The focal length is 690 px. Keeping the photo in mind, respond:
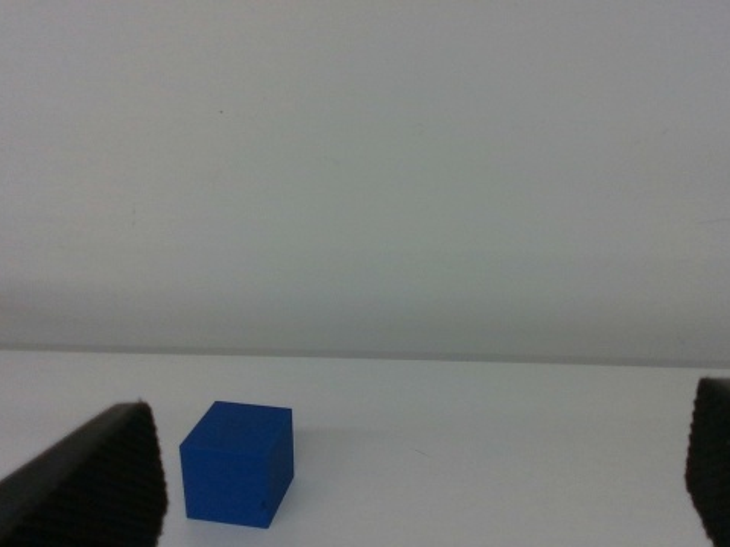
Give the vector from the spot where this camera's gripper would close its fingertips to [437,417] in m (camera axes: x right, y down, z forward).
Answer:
(0.043, 0.077, 0.402)

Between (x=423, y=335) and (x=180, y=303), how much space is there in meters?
0.230

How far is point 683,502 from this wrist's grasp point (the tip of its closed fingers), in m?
0.387

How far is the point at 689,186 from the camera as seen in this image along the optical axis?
1.913 ft

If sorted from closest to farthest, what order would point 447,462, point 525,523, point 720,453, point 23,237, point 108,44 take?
point 720,453 → point 525,523 → point 447,462 → point 108,44 → point 23,237

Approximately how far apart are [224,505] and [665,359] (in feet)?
1.449

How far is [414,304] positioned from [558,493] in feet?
0.792

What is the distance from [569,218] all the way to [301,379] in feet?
0.891

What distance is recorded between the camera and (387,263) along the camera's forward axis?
0.625 meters

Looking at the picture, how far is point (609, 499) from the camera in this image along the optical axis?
434 mm

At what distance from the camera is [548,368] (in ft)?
1.965

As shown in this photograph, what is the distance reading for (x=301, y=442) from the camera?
487 millimetres

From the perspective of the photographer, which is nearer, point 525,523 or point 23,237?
point 525,523

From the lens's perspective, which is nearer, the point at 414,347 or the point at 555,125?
the point at 555,125

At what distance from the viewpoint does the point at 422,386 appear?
56.5 centimetres

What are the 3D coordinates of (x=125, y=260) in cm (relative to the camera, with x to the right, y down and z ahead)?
(-21.7, -1.2, 63.6)

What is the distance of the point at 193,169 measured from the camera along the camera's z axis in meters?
0.602

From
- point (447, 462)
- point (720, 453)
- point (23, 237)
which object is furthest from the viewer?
point (23, 237)

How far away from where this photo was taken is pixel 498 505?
1.402ft

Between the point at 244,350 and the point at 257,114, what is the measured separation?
22.4cm

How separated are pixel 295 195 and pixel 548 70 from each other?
23.6 centimetres

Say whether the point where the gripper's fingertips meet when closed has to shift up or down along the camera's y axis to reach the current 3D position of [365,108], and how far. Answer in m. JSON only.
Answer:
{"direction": "up", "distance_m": 0.170}

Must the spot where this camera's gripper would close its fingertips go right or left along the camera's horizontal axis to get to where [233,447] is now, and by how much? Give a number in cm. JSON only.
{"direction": "left", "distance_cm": 8.9}

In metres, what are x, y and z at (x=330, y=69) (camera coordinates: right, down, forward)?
(-0.028, -0.167, 0.565)

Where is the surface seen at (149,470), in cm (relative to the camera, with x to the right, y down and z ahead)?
(-3.6, 3.3, 11.8)

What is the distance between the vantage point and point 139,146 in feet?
1.960
